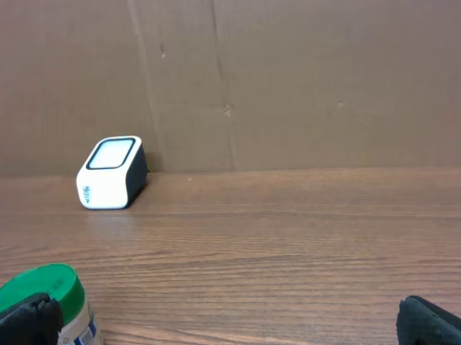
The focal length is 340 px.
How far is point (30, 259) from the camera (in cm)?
46.2
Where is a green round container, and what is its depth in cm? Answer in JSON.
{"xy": [53, 278], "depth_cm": 27.8}
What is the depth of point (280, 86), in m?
0.572
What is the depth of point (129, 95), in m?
0.639
